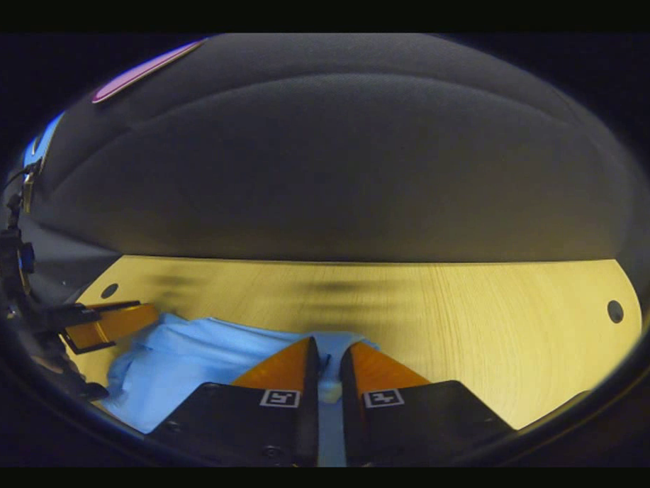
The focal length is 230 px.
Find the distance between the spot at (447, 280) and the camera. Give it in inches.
10.1 inches

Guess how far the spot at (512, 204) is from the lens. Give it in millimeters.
180 millimeters

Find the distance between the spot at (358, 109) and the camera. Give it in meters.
0.145 meters

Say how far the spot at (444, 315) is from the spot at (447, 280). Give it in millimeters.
64 millimeters

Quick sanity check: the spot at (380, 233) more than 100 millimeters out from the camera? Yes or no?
yes

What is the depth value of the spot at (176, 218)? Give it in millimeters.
284 millimeters

